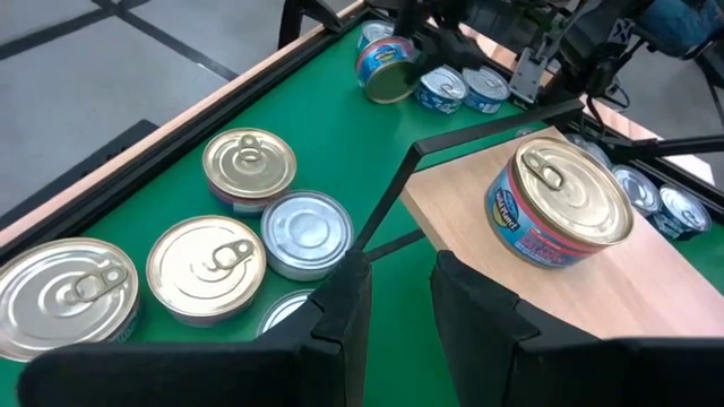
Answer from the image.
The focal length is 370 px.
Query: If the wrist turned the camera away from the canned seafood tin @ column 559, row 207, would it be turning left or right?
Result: left
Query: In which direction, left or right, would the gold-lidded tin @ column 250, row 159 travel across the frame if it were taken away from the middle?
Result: left
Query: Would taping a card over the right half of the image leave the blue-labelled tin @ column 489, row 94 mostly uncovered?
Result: no
